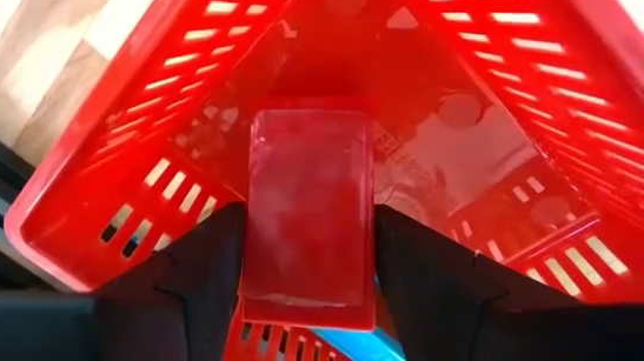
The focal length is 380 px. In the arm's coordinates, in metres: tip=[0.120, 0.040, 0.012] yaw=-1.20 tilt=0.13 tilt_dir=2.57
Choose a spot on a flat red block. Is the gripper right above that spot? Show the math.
Flat red block: at (309, 214)
Going straight down, the gripper lands at: (305, 219)
Error right in the picture ≈ 0.000 m
Error up in the picture ≈ 0.009 m
Picture right, in the arm's axes = (cos(yaw), sin(yaw)) = (cos(-1.20), sin(-1.20)) = (0.362, -0.932)
Picture up, in the arm's axes = (-sin(yaw), cos(yaw)) = (0.932, 0.362)
Move = error right * picture right + error up * picture up = 0.000 * (0.362, -0.932) + 0.009 * (0.932, 0.362) = (0.008, 0.003) m
Target = tip + move = (0.120, 0.040) + (0.008, 0.003) = (0.128, 0.043) m
Length of the move = sqrt(0.008^2 + 0.003^2) = 0.009 m
Lined up (within 0.02 m)? 0.009 < 0.02, so yes
